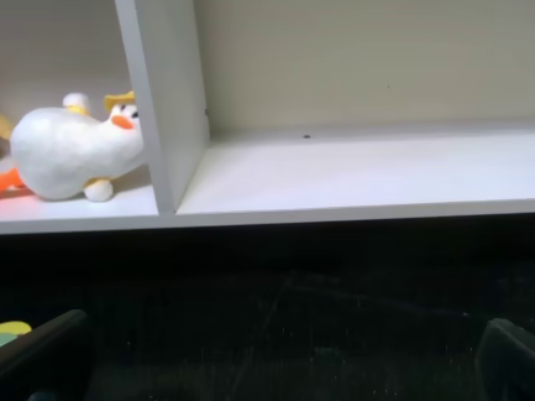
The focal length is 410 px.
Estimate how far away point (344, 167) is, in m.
0.370
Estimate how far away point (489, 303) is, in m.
0.334
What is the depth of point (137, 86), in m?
0.273
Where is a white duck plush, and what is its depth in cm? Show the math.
Position in the image: (73, 150)
Edge pixels: (46, 108), (50, 198)
Span in pixels = √((50 − 46)² + (198 − 108)²) = 90 px
True span ≈ 7.4 cm
Distance from the camera = focal length × true span ÷ span in pixels = 410 × 7.4 ÷ 90 = 33.7 cm
